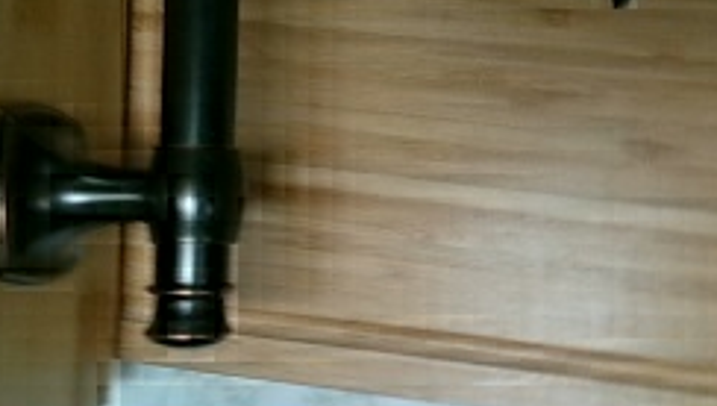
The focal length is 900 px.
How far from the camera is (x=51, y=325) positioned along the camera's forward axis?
29.9cm

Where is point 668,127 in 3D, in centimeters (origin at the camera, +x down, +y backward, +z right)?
(-2.6, -31.5, 11.0)

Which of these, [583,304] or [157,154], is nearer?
[157,154]

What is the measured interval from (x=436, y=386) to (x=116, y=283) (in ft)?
0.402

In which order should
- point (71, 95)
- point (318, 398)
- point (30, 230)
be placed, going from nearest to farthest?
point (30, 230) < point (71, 95) < point (318, 398)

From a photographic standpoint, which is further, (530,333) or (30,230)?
(530,333)

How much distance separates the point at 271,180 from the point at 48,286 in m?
0.086

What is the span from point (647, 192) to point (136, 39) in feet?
0.647

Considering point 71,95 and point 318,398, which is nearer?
point 71,95

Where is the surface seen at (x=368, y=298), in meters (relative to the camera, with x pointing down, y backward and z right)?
(0.035, -0.336, 0.004)

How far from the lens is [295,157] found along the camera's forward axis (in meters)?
0.341

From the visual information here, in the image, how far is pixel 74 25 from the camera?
0.999 feet

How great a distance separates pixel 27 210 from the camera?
0.859ft

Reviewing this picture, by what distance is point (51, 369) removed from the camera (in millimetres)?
301

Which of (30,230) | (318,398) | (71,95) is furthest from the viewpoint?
(318,398)

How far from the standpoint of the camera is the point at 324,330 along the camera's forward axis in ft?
1.114

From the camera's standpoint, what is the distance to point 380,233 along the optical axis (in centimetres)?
33.5

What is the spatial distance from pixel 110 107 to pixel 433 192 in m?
0.120

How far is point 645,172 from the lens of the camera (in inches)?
12.45

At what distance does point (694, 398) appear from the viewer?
0.315m

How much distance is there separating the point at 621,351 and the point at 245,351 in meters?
0.137

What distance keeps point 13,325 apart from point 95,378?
0.193ft

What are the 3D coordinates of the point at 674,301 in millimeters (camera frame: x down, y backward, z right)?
(35, -315, 111)
